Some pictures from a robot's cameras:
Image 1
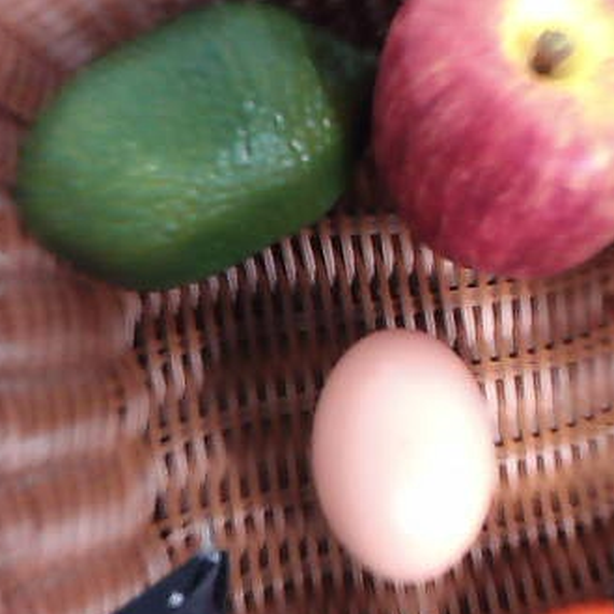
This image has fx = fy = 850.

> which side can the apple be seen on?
right
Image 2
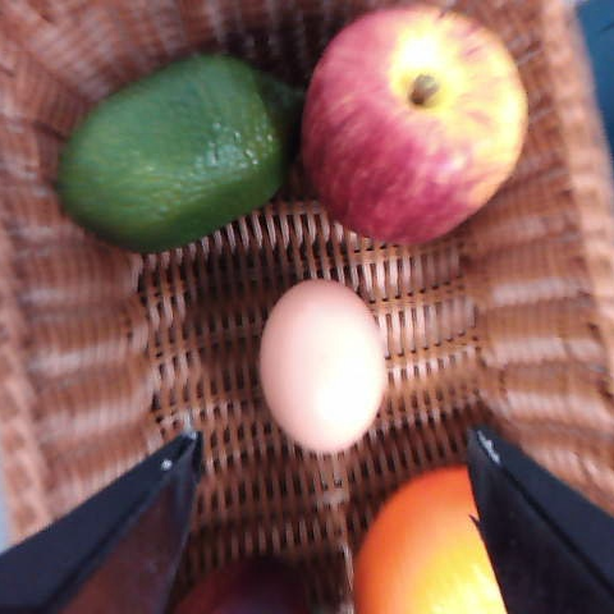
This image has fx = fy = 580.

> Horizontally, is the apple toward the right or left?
right
